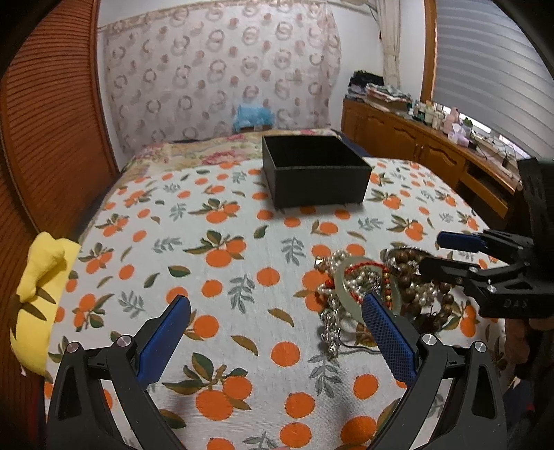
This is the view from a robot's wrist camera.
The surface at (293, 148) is 0.03 meters above the table.
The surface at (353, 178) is 0.04 meters above the table.
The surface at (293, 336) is 0.00 meters above the table.
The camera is 0.16 meters above the table.
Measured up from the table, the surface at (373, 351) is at 0.00 meters.
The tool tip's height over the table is 0.05 meters.
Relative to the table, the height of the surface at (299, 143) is 0.04 meters.
